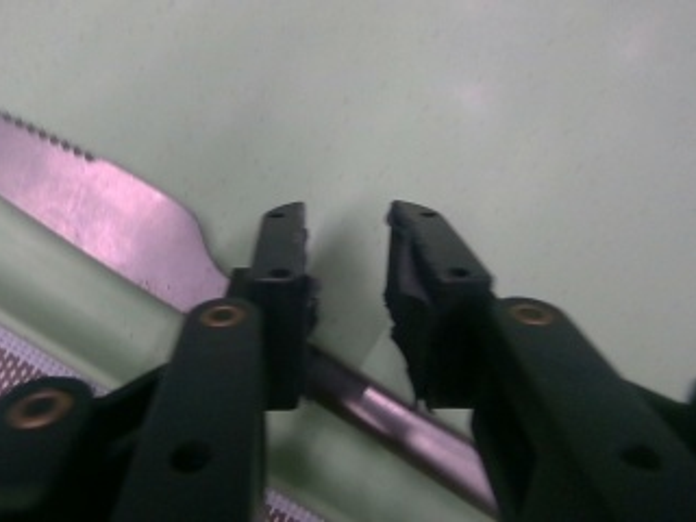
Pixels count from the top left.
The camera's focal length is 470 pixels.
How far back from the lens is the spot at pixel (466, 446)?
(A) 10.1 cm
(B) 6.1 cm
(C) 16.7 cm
A
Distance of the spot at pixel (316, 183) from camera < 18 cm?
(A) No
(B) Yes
B
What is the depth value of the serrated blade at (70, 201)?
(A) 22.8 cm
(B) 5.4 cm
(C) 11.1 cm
C
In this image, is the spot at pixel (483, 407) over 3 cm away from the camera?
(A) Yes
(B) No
A
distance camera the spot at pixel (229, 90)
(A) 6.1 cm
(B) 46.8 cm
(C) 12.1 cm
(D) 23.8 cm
C
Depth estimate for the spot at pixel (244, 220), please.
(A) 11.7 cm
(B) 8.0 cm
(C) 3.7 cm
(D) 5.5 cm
A
